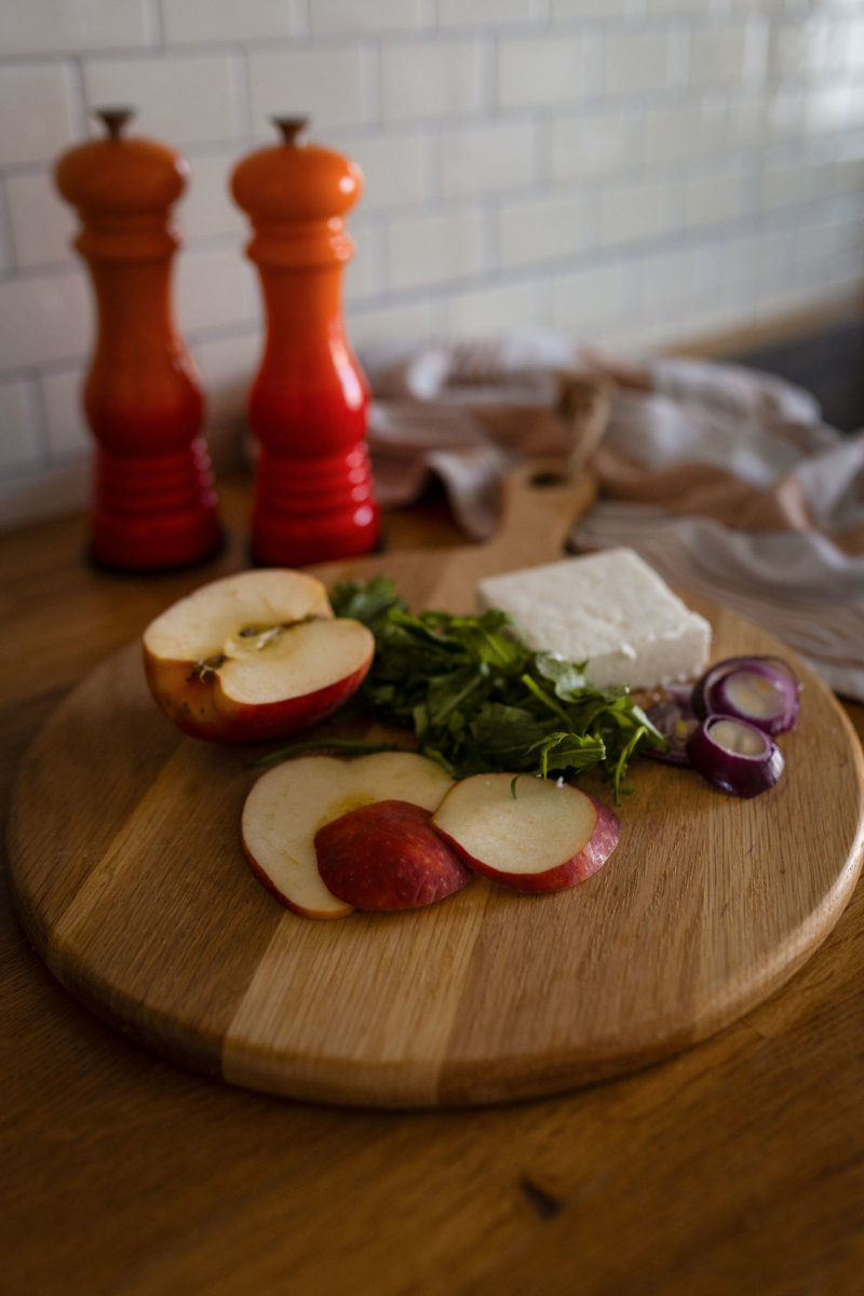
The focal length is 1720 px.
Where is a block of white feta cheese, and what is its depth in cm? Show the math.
Location: (604, 618)
Edges: (480, 582), (707, 652)
Size in the image = √((707 - 480)² + (652 - 582)²) = 238 px
Physical size ≈ 8.9 cm
Distance = focal length × physical size / size in the image = 1720 × 8.9 / 238 = 64.3 cm
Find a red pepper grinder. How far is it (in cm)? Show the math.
Location: (140, 358)
Edges: (112, 109), (160, 568)
Size in the image = √((160 - 112)² + (568 - 109)²) = 462 px
Physical size ≈ 19.7 cm
Distance = focal length × physical size / size in the image = 1720 × 19.7 / 462 = 73.3 cm
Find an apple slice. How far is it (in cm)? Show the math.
Location: (253, 656)
Edges: (144, 669), (372, 643)
Size in the image = √((372 - 144)² + (669 - 643)²) = 229 px
Physical size ≈ 8.1 cm
Distance = focal length × physical size / size in the image = 1720 × 8.1 / 229 = 60.8 cm
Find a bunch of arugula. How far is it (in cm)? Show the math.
Location: (486, 692)
Edges: (335, 610), (634, 754)
Size in the image = √((634 - 335)² + (754 - 610)²) = 332 px
Physical size ≈ 11.8 cm
Distance = focal length × physical size / size in the image = 1720 × 11.8 / 332 = 61.1 cm
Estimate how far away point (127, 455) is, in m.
0.75
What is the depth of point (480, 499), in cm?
83.6
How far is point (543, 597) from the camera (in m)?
0.66
